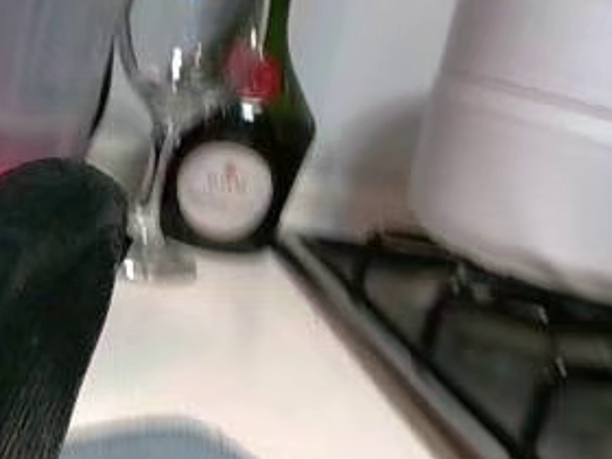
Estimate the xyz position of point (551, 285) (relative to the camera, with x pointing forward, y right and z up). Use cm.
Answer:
(47.2, 13.2, -2.9)

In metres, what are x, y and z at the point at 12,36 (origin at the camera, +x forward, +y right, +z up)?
(0.376, -0.126, 0.084)

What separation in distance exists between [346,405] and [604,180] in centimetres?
18.4

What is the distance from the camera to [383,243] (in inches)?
23.83

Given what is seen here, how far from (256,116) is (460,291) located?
0.161m

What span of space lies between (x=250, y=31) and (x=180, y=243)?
13.5cm

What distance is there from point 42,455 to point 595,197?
40.7 cm

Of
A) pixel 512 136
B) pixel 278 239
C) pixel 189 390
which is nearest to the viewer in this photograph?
pixel 189 390

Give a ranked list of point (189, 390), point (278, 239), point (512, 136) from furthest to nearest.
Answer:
point (278, 239)
point (512, 136)
point (189, 390)

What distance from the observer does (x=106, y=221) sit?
3.65 inches

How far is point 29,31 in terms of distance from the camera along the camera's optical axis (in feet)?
1.247

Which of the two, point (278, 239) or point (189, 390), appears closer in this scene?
point (189, 390)

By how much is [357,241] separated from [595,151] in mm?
217

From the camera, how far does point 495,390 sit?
1.288 feet

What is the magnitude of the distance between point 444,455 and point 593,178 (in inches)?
7.05

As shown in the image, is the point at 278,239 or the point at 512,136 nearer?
the point at 512,136

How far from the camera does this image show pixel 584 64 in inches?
17.39

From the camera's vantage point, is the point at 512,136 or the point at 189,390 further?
the point at 512,136

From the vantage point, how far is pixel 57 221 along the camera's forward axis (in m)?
0.082

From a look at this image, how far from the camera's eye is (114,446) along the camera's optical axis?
269 millimetres

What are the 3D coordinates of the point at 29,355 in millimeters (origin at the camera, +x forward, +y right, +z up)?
(74, -23, -10)

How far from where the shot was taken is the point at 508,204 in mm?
467

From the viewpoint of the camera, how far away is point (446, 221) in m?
0.499
